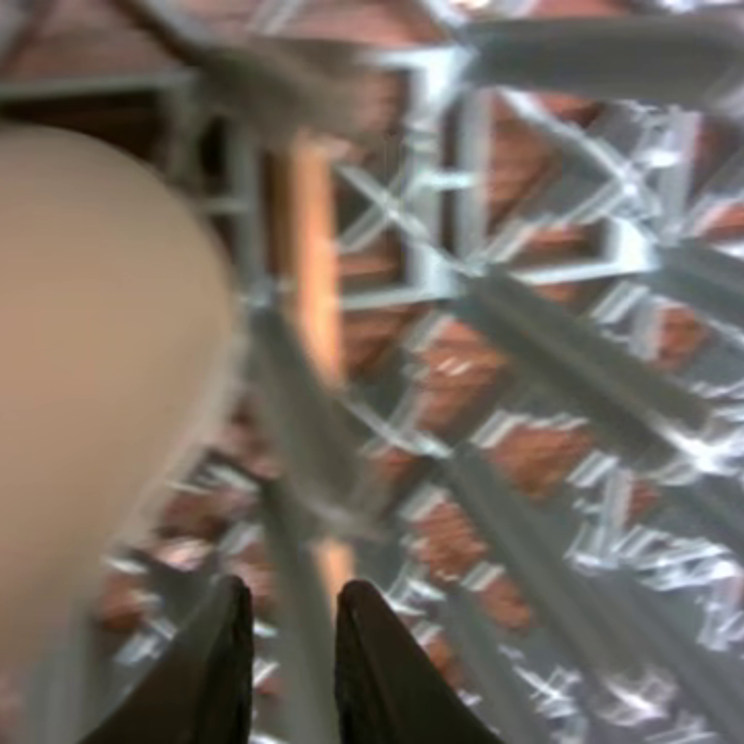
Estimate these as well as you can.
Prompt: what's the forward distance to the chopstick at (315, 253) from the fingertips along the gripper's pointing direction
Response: ~6.5 cm

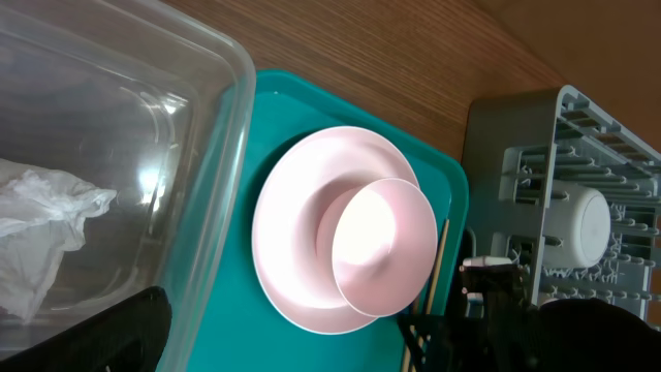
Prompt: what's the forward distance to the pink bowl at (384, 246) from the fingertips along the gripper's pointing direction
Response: ~21.5 cm

